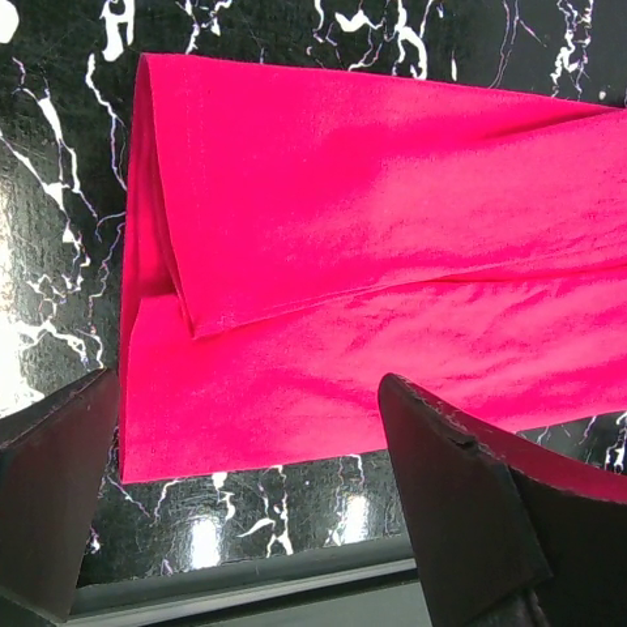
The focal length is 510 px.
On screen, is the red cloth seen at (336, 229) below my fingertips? No.
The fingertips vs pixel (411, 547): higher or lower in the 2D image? Higher.
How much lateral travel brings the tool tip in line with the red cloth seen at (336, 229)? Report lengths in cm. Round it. Right by 4 cm.
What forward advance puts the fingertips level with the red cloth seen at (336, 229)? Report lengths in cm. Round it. About 12 cm.
